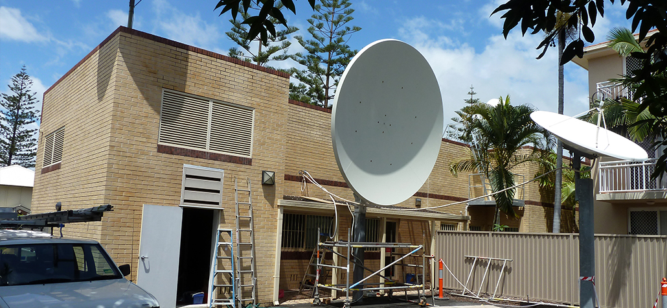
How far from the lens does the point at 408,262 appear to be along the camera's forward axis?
18.3 meters

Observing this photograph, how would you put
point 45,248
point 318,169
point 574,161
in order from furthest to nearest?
point 318,169
point 574,161
point 45,248

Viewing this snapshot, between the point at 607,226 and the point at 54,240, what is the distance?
17996 mm

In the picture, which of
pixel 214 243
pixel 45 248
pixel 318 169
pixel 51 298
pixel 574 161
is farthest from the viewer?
pixel 318 169

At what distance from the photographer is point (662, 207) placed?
1769 cm

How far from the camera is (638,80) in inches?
168

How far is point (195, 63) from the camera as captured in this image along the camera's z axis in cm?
1174

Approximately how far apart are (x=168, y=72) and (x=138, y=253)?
3949 mm

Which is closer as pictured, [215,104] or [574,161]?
[574,161]

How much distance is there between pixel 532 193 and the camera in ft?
79.0

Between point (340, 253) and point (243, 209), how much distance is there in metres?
4.36

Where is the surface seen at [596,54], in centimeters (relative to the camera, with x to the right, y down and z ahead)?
(1014, -383, 1964)

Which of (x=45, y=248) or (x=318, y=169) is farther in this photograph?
(x=318, y=169)

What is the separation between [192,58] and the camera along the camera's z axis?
11.7m

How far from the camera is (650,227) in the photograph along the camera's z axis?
1806 cm

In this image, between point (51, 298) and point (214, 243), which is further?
point (214, 243)

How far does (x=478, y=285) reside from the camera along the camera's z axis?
1470 cm

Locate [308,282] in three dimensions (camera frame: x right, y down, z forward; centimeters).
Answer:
(-73, 374, 1484)

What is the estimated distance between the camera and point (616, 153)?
9.88 m

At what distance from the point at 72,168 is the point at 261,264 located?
5.08m

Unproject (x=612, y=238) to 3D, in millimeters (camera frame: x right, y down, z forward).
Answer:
(6692, 2021, 12203)

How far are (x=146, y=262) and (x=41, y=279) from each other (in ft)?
13.6

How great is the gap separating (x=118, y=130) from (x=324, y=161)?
7074 mm
